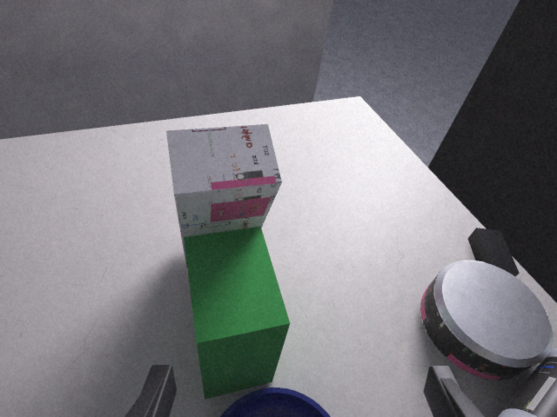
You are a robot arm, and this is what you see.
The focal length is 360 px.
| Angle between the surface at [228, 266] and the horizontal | 0 deg |
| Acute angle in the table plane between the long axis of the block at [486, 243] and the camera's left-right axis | 86 deg |
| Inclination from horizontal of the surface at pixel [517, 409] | 64 deg |
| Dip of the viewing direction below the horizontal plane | 47 deg |
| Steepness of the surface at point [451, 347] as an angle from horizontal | 90 deg |
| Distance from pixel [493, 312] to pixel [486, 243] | 3 inches |
